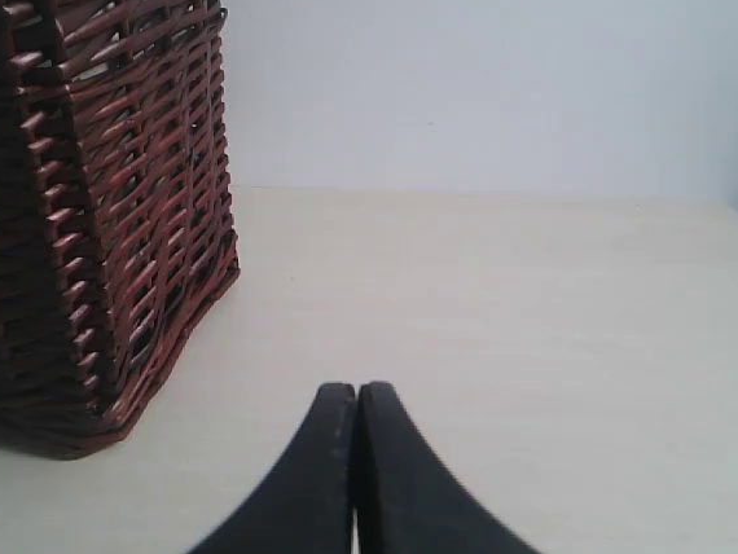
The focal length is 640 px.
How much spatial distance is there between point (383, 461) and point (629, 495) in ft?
1.002

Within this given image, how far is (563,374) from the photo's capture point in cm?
43.0

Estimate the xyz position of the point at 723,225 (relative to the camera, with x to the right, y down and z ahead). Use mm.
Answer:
(347, -51, 639)

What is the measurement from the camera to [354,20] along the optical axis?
1.979ft

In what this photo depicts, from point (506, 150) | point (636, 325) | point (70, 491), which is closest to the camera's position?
point (70, 491)

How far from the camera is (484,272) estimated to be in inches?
21.27

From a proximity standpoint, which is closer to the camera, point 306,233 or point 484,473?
point 484,473

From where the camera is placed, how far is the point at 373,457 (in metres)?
0.091

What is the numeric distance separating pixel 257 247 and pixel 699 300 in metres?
0.366

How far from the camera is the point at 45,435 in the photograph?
1.152 feet

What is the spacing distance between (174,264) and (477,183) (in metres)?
0.395

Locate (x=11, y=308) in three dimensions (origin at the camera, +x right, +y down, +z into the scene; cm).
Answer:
(-16.8, 1.5, 29.9)

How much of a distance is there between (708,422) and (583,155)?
1.160 ft

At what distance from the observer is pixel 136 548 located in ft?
1.002

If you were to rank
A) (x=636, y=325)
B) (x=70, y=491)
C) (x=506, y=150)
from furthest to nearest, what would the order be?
(x=506, y=150) > (x=636, y=325) > (x=70, y=491)

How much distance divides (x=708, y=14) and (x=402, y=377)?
1.531 ft

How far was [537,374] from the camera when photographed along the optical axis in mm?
427

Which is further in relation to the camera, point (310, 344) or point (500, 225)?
point (500, 225)

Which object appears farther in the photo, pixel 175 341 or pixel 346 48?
pixel 346 48

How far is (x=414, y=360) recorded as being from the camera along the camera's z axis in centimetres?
43.4

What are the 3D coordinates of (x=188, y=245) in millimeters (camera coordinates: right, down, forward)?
(-118, -21, 414)

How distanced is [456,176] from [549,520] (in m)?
0.427

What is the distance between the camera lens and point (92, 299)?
309mm
